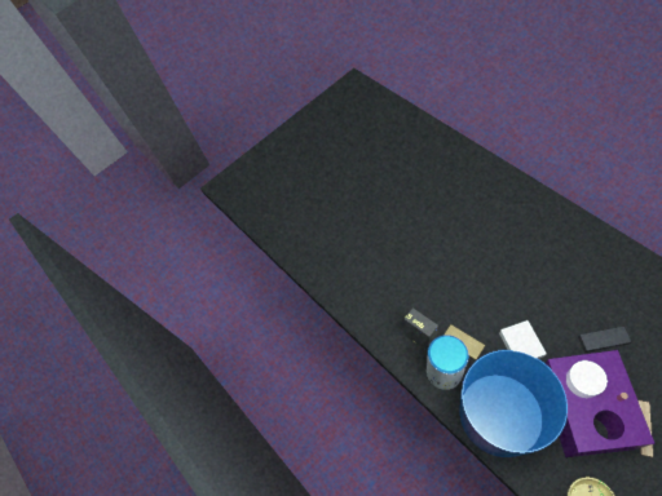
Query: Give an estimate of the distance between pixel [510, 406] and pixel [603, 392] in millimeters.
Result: 152
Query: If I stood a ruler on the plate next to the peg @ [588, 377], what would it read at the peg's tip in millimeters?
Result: 26
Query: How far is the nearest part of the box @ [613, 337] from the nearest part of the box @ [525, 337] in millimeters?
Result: 73
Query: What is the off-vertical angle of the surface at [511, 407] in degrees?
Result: 90
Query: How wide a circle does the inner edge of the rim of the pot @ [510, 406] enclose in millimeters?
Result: 151
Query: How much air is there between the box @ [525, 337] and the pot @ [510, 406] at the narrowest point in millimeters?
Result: 24
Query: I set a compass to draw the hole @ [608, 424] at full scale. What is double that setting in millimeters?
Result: 45
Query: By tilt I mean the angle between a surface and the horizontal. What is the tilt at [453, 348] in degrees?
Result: 1
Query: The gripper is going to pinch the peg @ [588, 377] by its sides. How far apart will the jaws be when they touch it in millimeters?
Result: 54
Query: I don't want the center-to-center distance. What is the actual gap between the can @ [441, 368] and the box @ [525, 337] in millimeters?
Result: 95
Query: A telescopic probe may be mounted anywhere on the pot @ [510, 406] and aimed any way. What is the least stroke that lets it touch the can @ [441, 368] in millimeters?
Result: 10
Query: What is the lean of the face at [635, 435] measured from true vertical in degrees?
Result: 90
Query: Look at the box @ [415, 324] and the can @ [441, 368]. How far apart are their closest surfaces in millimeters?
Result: 14
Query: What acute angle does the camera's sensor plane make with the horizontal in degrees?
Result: 30
